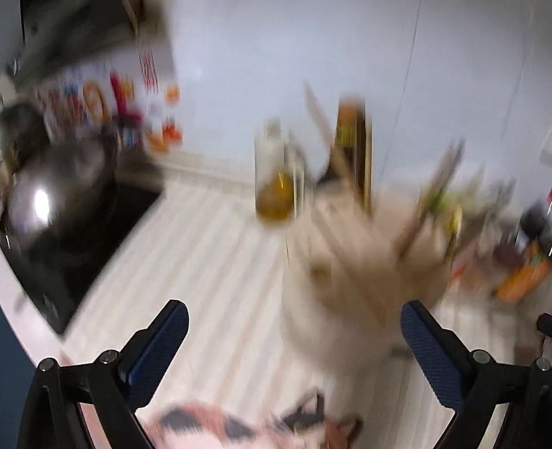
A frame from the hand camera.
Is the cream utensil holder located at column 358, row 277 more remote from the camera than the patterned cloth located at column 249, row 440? no
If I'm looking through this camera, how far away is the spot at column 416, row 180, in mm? ~380 millimetres
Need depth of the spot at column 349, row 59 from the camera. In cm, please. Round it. ~29 centimetres
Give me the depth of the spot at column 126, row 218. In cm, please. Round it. ~50 centimetres
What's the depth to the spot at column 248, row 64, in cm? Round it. ~34 centimetres
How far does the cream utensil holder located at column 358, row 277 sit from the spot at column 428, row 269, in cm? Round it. ~6 centimetres
